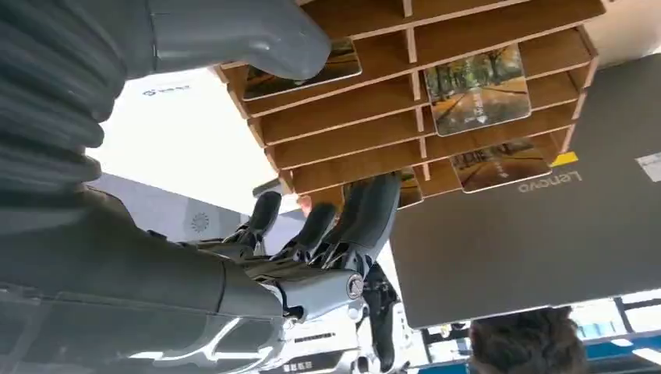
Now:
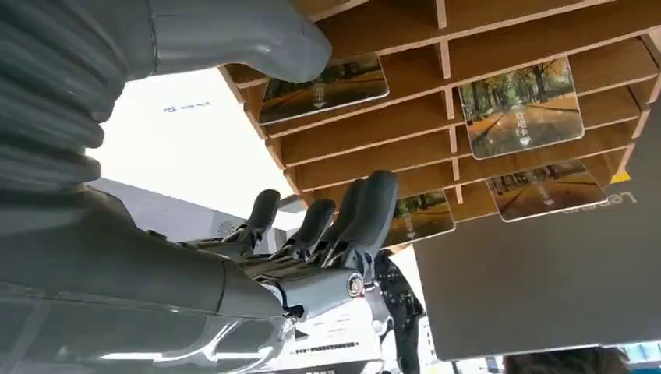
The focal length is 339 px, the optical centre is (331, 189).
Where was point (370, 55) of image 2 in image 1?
[344, 40]
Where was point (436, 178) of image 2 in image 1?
[406, 157]
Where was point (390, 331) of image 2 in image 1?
[366, 318]
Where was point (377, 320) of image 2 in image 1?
[353, 308]
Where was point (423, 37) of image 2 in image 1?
[392, 24]
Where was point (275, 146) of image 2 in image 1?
[256, 125]
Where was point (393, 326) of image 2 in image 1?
[368, 313]
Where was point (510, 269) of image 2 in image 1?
[473, 243]
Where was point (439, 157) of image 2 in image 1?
[407, 135]
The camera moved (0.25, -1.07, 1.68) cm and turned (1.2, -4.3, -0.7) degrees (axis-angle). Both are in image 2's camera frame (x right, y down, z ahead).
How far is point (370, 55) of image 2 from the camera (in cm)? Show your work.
Same point in image 1: (344, 40)
Lens distortion: small
Without the rotation = (344, 40) rotated by (-1.2, 4.3, 0.7) degrees = (371, 48)
Disparity in y = 48 - 55 = -7 px, too small to triangulate
Depth by eye ~ 15.2 cm
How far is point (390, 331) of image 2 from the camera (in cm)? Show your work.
Same point in image 1: (366, 318)
Lens distortion: small
Without the rotation = (366, 318) rotated by (-1.2, 4.3, 0.7) degrees = (391, 328)
Disparity in y = 328 - 331 = -3 px, too small to triangulate
Depth by eye ~ 188.8 cm
